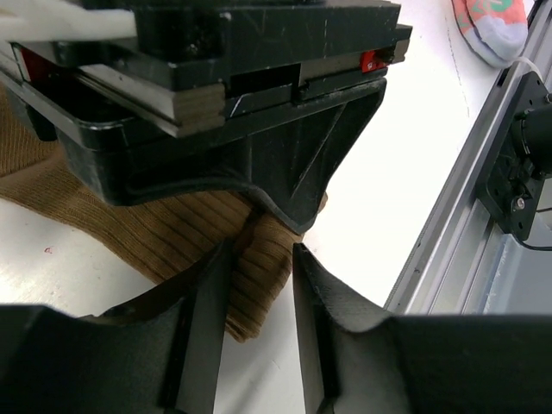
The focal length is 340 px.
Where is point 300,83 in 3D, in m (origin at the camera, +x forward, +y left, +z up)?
(0.081, -0.006, 0.030)

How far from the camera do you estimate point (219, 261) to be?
11.8cm

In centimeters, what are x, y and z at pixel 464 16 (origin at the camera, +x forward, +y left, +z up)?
(32.0, -18.2, 18.5)

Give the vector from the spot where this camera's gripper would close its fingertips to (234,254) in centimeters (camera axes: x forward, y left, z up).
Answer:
(0.8, 1.3, -0.3)

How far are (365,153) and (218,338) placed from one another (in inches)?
6.33

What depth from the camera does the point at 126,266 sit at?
0.145 metres

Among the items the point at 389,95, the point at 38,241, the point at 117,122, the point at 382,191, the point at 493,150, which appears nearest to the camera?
the point at 117,122

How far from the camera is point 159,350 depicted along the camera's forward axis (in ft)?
0.196

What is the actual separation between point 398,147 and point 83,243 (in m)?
0.210

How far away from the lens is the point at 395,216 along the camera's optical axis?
0.761 feet

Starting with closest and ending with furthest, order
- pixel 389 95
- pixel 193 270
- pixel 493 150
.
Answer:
pixel 193 270, pixel 389 95, pixel 493 150

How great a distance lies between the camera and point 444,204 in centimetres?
26.1

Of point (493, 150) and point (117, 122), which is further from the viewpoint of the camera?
point (493, 150)

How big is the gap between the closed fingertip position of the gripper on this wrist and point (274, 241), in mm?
9

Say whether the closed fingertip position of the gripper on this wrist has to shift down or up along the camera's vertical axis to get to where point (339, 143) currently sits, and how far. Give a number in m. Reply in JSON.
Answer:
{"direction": "up", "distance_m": 0.043}

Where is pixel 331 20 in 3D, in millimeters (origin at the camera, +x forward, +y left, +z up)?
(70, -12, 40)

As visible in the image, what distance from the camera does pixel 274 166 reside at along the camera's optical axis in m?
0.108

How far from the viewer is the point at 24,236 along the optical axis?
129 mm

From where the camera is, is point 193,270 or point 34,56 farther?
point 193,270

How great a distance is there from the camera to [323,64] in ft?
0.282

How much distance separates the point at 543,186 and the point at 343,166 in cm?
26.6

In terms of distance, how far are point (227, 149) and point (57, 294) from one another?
99mm

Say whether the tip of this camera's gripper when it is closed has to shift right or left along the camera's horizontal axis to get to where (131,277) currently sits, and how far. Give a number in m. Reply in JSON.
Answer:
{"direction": "left", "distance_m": 0.056}

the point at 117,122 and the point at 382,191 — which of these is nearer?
the point at 117,122

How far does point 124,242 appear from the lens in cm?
14.3

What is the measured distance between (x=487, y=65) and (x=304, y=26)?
365 mm

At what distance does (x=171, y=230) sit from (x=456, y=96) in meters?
0.281
